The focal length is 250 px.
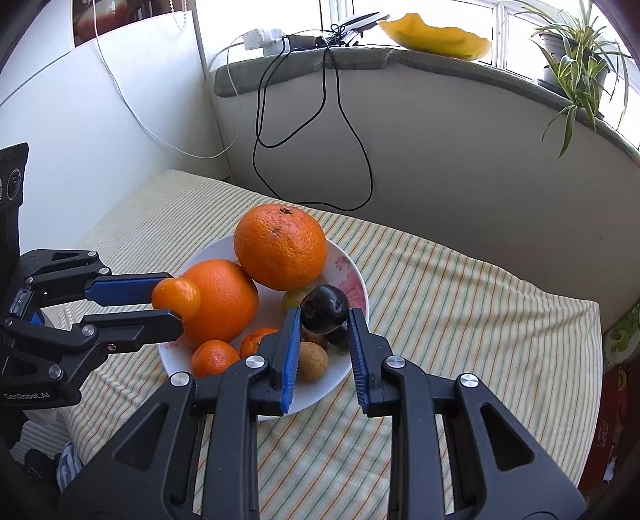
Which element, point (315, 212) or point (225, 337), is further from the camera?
point (315, 212)

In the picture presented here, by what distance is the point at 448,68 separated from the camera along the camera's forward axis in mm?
238

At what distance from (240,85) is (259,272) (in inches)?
18.63

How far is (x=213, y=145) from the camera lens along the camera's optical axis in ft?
1.901

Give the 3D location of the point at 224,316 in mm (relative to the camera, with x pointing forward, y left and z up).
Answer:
(155, 66, -43)

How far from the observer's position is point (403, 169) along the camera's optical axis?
0.397 m

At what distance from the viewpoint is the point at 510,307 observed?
178 mm

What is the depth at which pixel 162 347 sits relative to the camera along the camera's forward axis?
0.158 m

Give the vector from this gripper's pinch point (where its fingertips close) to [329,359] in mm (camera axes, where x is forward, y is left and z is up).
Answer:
(25, -4, -35)

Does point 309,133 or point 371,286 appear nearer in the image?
point 371,286

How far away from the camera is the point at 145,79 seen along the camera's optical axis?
0.328 m

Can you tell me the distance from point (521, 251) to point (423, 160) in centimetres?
25.8

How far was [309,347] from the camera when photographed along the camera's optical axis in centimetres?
14.5

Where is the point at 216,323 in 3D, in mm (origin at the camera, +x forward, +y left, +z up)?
(152, 72, -48)

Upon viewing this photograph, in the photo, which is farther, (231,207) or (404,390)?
(231,207)

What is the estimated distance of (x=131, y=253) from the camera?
11.43 inches

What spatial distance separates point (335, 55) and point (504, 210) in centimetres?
38.4

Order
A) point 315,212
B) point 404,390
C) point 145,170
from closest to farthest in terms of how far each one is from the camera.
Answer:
point 404,390, point 315,212, point 145,170

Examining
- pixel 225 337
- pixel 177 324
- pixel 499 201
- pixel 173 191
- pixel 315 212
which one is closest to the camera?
pixel 177 324

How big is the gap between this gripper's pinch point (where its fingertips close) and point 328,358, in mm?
44

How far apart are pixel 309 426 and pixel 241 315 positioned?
0.094m

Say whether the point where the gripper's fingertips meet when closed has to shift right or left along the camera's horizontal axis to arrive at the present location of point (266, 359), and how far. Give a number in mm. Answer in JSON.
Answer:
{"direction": "left", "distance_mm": 20}

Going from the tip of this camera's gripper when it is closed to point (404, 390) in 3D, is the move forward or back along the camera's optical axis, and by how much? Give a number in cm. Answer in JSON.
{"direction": "back", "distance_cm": 6.5}

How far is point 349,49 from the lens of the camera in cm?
29.1

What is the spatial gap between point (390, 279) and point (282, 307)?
102mm

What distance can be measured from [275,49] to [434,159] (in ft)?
1.278

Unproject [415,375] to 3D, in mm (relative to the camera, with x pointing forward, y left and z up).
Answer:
(70, -31, -40)
